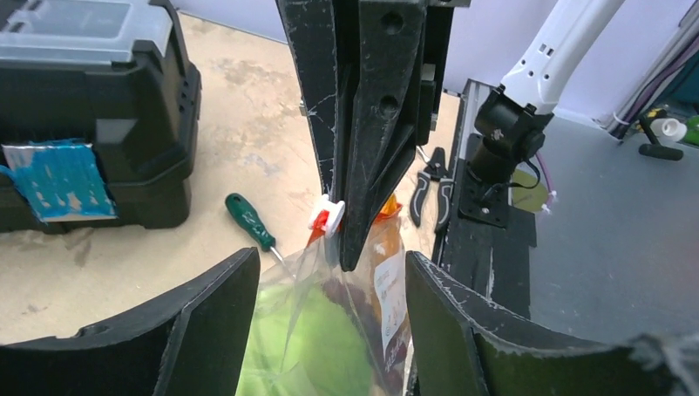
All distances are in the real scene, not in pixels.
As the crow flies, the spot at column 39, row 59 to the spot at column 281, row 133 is 33.2 cm.
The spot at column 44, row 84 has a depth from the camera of 29.2 cm.
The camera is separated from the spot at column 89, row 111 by 31.2 cm.
